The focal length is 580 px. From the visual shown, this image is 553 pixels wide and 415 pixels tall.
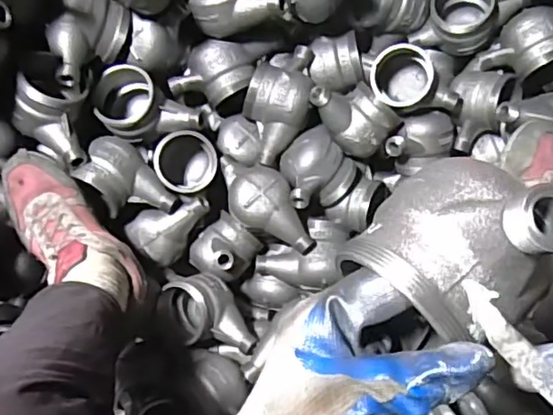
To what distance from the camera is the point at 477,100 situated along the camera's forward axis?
2.485 feet

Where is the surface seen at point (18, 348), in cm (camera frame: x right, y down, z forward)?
(-17.4, 9.6, 39.7)

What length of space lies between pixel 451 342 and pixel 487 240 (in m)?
0.043

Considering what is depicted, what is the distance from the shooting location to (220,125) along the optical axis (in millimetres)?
795

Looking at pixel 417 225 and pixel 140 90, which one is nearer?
pixel 417 225

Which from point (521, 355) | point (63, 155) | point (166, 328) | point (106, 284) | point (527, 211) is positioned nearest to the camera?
point (527, 211)

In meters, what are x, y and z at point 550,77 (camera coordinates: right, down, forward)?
(0.362, -0.172, 0.757)

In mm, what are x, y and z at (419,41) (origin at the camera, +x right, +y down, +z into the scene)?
(191, -221, 775)

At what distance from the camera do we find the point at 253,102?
2.417 ft

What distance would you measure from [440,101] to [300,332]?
57.0 cm

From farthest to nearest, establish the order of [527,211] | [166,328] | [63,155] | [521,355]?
[166,328] → [63,155] → [521,355] → [527,211]

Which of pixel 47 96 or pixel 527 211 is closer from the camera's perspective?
pixel 527 211

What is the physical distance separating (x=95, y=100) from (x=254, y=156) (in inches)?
8.32

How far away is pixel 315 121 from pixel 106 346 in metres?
0.407

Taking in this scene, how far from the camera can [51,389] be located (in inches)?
13.61

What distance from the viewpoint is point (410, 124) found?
77.4cm

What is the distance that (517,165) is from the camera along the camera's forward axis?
0.660 metres

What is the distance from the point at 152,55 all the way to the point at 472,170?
538 mm

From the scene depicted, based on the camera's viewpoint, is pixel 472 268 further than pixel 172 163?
No

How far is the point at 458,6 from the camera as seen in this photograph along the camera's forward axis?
2.553 feet

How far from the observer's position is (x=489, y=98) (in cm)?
75.2

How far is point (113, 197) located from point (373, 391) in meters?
0.540

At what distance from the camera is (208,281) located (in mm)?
738
